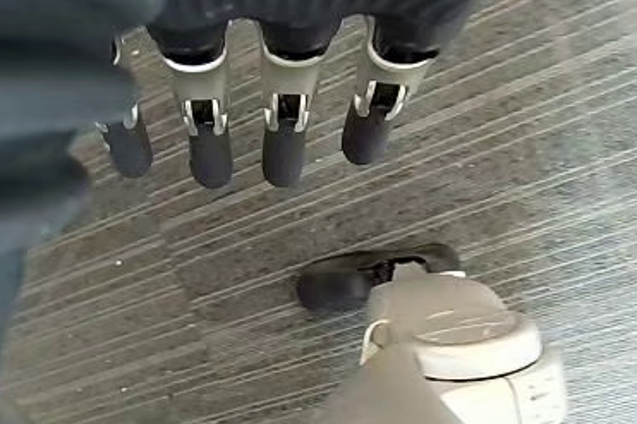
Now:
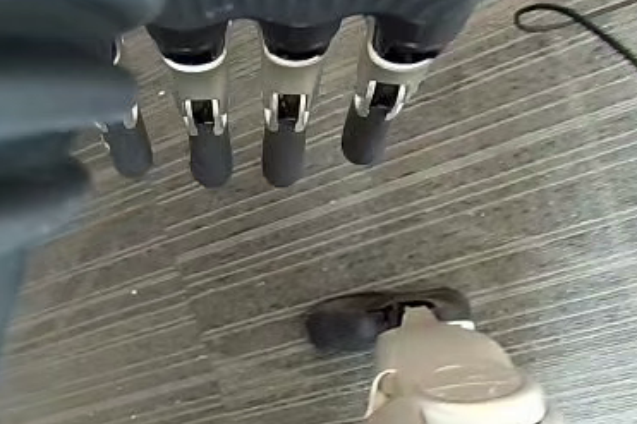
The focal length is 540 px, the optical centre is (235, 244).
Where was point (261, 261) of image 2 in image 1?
[248, 225]
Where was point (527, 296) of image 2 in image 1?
[517, 247]
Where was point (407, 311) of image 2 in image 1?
[397, 267]
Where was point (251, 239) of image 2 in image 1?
[237, 202]
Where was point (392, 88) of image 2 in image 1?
on the gripper
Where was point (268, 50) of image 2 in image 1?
on the gripper
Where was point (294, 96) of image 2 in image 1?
on the gripper
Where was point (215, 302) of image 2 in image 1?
[202, 269]
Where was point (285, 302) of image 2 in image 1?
[274, 266]
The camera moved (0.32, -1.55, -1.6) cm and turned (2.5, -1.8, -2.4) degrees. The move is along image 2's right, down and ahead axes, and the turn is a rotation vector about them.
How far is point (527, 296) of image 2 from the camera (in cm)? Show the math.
Same point in image 1: (517, 247)
Lens distortion: small
With the camera's turn undone = (517, 247) rotated by (-2.5, 1.8, 2.4) degrees = (539, 283)
Disparity in y = 283 - 296 = -13 px
Pixels from centre = 283 - 244 = 39 px
Depth = (focal length * move down - pixels from centre * move ahead) / disparity = (540 * (-1.55) - 39 * (-1.6)) / (-13) = (-837 - (-62.4)) / (-13) = -774.6 / (-13) = 59.6 cm
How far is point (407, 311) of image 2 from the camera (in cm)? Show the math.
Same point in image 1: (397, 267)
Lens distortion: small
With the camera's turn undone = (397, 267) rotated by (-2.5, 1.8, 2.4) degrees = (415, 298)
Disparity in y = 298 - 311 = -13 px
Pixels from centre = 298 - 244 = 54 px
Depth = (focal length * move down - pixels from centre * move ahead) / disparity = (540 * (-1.55) - 54 * (-1.6)) / (-13) = (-837 - (-86.4)) / (-13) = -750.6 / (-13) = 57.7 cm
